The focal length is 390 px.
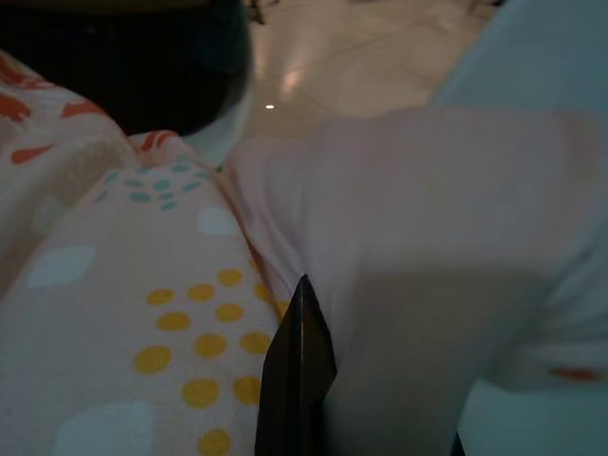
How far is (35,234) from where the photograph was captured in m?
0.121

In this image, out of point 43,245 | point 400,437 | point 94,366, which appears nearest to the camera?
point 400,437

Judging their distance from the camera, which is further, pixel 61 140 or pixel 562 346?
pixel 61 140

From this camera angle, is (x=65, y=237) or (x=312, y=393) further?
(x=65, y=237)

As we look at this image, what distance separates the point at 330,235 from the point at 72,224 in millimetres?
88

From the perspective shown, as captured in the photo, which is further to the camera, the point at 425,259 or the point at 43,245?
the point at 43,245

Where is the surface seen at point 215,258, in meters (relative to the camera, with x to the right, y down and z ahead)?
(-0.026, 0.010, 0.114)

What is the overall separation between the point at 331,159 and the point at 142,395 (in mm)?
76

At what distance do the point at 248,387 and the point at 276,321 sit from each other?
20 mm

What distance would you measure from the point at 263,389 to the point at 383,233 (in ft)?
0.135

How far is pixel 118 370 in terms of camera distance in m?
0.083

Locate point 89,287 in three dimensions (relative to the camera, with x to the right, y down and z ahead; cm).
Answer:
(-5.7, 1.7, 10.2)

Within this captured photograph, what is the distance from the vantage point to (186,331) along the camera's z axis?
3.65 inches

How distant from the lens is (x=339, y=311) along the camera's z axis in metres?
0.080

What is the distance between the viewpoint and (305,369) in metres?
0.073

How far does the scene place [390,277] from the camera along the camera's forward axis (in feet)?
0.247

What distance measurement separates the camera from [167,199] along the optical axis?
0.138m

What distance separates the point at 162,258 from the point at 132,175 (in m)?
0.053

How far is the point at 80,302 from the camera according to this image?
0.098m

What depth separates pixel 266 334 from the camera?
0.096 m

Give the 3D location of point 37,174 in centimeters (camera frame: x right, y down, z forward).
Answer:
(-9.4, -1.7, 13.5)

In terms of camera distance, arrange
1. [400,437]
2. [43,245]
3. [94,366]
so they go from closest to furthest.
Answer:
1. [400,437]
2. [94,366]
3. [43,245]

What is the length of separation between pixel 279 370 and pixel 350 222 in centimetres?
3.6
